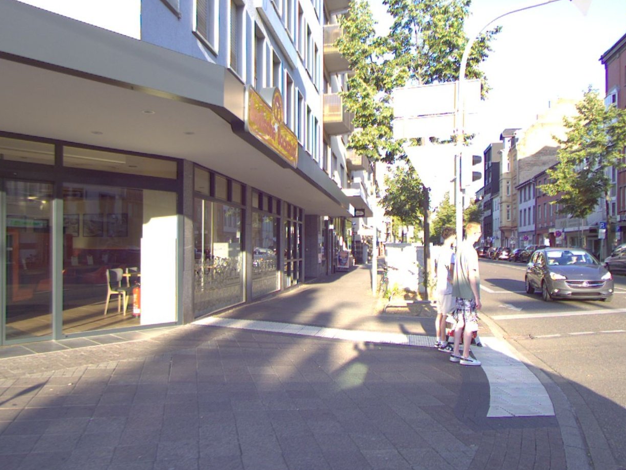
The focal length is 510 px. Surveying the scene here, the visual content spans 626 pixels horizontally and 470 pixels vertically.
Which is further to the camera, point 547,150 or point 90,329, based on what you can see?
point 547,150

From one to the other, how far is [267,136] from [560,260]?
12.4 meters

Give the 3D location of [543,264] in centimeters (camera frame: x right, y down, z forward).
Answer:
(675, 85, 1520)

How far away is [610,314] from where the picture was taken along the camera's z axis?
11.2 meters

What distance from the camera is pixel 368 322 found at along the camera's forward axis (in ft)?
31.3

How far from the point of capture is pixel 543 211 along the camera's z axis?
60.4 m

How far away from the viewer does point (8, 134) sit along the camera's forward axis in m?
6.86

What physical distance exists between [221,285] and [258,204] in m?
3.24

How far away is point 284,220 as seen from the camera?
742 inches

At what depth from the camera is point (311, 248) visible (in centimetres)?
2229

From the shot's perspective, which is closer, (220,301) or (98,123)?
(98,123)

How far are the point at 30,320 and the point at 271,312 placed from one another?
4.22m

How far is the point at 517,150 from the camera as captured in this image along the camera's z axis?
74.5 meters

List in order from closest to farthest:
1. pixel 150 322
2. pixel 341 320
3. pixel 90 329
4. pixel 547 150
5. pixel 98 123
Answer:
pixel 98 123, pixel 90 329, pixel 150 322, pixel 341 320, pixel 547 150

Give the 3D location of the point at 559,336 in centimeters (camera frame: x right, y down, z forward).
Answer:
(423, 168, 886)

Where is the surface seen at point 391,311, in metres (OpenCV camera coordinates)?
(1.77, 1.69, 11.68)

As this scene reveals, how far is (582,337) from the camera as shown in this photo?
8626 millimetres

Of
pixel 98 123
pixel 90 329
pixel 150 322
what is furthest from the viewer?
pixel 150 322

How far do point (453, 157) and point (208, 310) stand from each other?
520 cm

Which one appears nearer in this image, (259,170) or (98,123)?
(98,123)

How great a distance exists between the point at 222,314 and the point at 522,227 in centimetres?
6933

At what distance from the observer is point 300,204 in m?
18.2

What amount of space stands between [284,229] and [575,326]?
437 inches
